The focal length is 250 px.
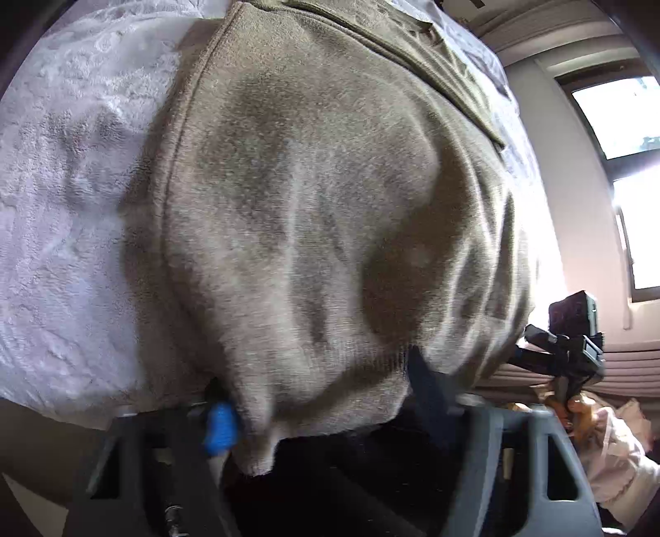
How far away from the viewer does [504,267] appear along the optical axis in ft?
0.624

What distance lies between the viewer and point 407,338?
0.127m

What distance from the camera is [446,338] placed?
150 mm

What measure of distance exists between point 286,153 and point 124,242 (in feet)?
0.260

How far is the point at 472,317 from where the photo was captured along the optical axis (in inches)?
6.32

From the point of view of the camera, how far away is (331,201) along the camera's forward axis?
4.55 inches

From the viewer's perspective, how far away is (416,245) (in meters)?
0.135

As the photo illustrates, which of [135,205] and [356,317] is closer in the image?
[135,205]

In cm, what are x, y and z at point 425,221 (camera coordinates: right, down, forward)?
(5.5, -3.5, 13.8)

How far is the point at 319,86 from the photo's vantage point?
0.386 ft

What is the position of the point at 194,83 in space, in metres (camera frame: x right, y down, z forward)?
(-0.069, -0.098, 0.084)

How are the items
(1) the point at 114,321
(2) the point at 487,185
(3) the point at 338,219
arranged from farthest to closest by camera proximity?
1. (2) the point at 487,185
2. (3) the point at 338,219
3. (1) the point at 114,321

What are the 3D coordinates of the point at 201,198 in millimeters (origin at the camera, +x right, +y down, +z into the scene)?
(-51, -32, 87)

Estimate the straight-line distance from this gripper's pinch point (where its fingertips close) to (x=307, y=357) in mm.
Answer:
24

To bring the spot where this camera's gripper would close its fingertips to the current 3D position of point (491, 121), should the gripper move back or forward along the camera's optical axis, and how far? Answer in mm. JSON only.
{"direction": "forward", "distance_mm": 202}

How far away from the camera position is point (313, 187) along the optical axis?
0.110m

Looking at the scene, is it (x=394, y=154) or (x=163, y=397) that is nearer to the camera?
(x=163, y=397)

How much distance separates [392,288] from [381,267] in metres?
0.012

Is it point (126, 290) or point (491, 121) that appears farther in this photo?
point (491, 121)

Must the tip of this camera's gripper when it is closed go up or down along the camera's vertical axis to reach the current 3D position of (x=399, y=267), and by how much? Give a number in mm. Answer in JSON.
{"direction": "up", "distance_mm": 42}

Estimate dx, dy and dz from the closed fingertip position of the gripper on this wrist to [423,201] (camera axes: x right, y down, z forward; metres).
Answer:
(0.056, -0.082, 0.009)

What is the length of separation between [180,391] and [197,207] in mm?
76

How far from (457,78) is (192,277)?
0.461m

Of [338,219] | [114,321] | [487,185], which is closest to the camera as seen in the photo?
[114,321]

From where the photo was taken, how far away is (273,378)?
98mm

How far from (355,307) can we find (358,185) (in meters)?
0.061

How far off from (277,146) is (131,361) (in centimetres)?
11.2
